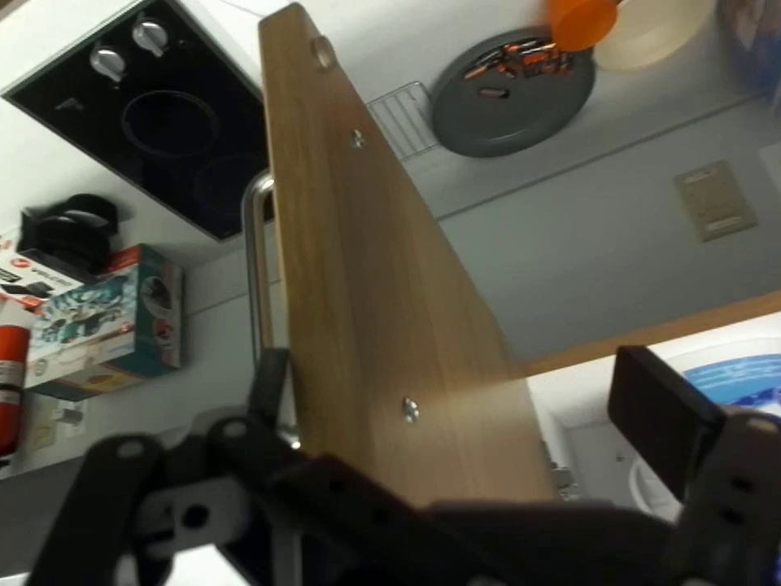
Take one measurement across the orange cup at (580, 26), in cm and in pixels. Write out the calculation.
True size ≈ 8.0 cm
Edge pixels: (548, 26), (613, 26)
Size in the image = 613 - 548 = 65 px
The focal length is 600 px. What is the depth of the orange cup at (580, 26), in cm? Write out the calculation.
Distance = focal length × true size / size in the image = 600 × 8.0 / 65 = 73.8 cm
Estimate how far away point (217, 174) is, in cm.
98.7
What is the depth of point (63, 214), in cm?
103.5
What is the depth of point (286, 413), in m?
0.142
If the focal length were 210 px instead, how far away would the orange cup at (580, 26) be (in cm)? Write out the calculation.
Distance = focal length × true size / size in the image = 210 × 8.0 / 65 = 25.8 cm
